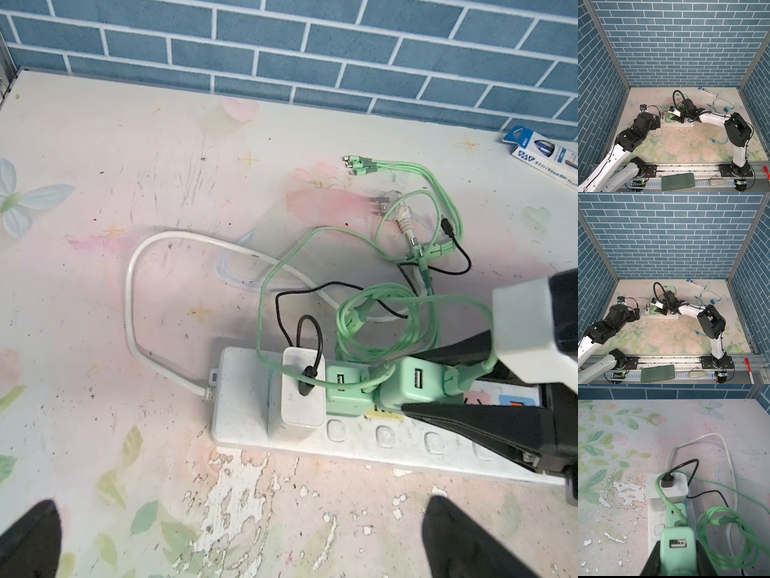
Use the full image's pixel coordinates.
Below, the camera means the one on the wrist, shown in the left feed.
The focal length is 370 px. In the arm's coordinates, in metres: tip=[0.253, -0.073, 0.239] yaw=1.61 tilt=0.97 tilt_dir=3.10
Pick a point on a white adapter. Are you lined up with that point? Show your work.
White adapter: pixel (291, 393)
Going straight down, the gripper lands at: (199, 517)
Gap right in the image ≈ 0.059 m
Gap up in the image ≈ 0.071 m
Image right, in the arm's axes = (cos(yaw), sin(yaw)) = (cos(1.61), sin(1.61)) = (-0.039, 0.999)
Image up, in the arm's axes = (-sin(yaw), cos(yaw)) = (-0.999, -0.039)
Move = gap right × image right + gap up × image up = 0.059 × (-0.039, 0.999) + 0.071 × (-0.999, -0.039) = (-0.073, 0.056) m
Goal = tip + move = (0.253, -0.073) + (-0.073, 0.056) = (0.180, -0.017) m
Length of the move = √((-0.073)² + 0.056²) = 0.092 m
Lined up (within 0.02 m)? 0.092 ≥ 0.02, so no
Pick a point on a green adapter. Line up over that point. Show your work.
Green adapter: pixel (343, 394)
Going straight down, the gripper lands at: (199, 517)
Gap right in the image ≈ 0.101 m
Gap up in the image ≈ 0.073 m
Image right, in the arm's axes = (cos(yaw), sin(yaw)) = (cos(1.61), sin(1.61)) = (-0.039, 0.999)
Image up, in the arm's axes = (-sin(yaw), cos(yaw)) = (-0.999, -0.039)
Move = gap right × image right + gap up × image up = 0.101 × (-0.039, 0.999) + 0.073 × (-0.999, -0.039) = (-0.077, 0.098) m
Goal = tip + move = (0.253, -0.073) + (-0.077, 0.098) = (0.176, 0.025) m
Length of the move = √((-0.077)² + 0.098²) = 0.125 m
Lined up to begin with (within 0.02 m)? 0.125 ≥ 0.02, so no
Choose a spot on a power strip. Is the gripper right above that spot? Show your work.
Power strip: pixel (387, 439)
Going straight down, the gripper lands at: (199, 517)
Gap right in the image ≈ 0.153 m
Gap up in the image ≈ 0.051 m
Image right, in the arm's axes = (cos(yaw), sin(yaw)) = (cos(1.61), sin(1.61)) = (-0.039, 0.999)
Image up, in the arm's axes = (-sin(yaw), cos(yaw)) = (-0.999, -0.039)
Move = gap right × image right + gap up × image up = 0.153 × (-0.039, 0.999) + 0.051 × (-0.999, -0.039) = (-0.057, 0.151) m
Goal = tip + move = (0.253, -0.073) + (-0.057, 0.151) = (0.196, 0.078) m
Length of the move = √((-0.057)² + 0.151²) = 0.161 m
Lined up (within 0.02 m)? 0.161 ≥ 0.02, so no
